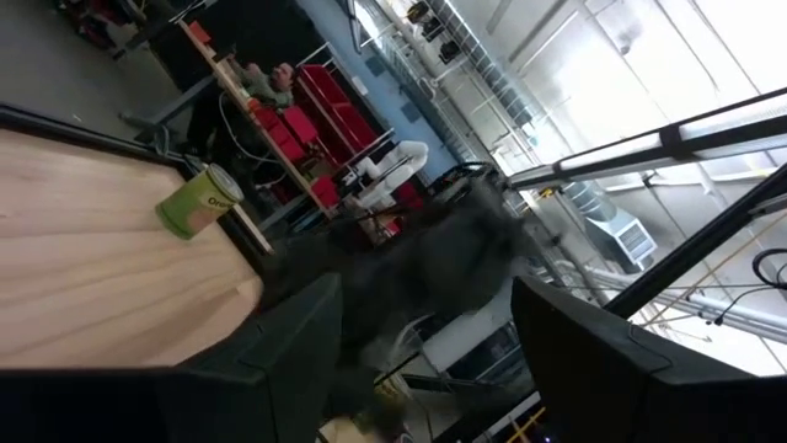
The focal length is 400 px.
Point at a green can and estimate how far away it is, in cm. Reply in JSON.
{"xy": [205, 197], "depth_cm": 56.7}
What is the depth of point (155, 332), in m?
0.395
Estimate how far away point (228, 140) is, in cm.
334.7
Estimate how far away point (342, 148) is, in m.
3.696
